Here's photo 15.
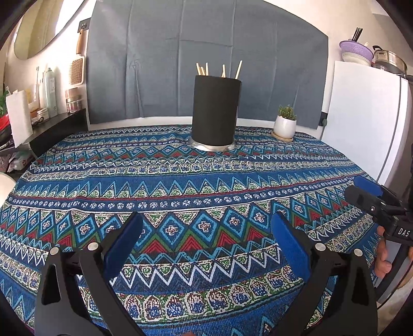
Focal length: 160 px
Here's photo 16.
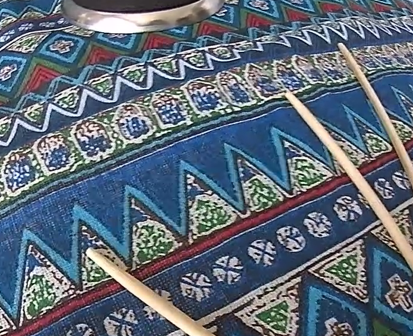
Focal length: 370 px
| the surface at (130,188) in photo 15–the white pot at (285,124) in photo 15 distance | 47.4cm. |
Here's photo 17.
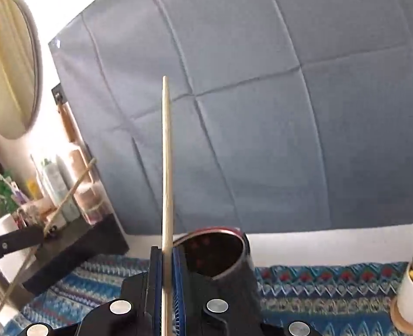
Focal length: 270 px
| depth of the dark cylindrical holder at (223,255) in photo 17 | 32.0cm. |
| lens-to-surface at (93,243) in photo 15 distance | 6.3cm. |
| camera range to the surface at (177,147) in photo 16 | 16.3cm. |
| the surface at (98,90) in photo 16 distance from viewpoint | 18.4cm. |
